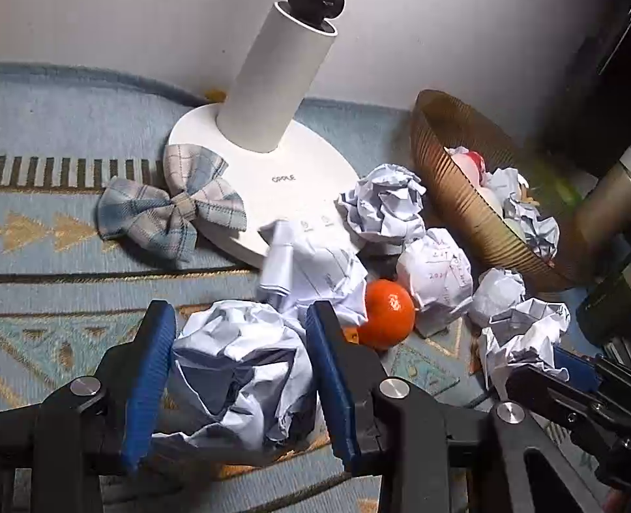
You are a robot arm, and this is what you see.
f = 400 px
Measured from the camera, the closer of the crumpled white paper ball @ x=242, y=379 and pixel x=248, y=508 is the crumpled white paper ball @ x=242, y=379.
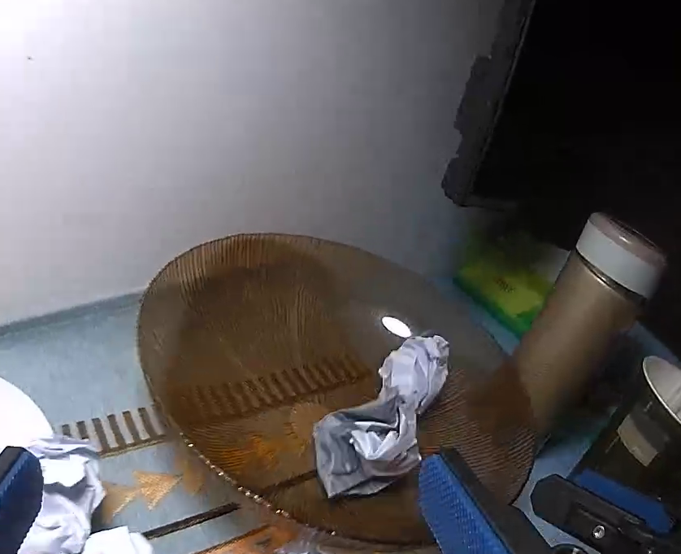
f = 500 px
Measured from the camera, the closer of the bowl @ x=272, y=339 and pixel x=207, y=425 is pixel x=207, y=425.
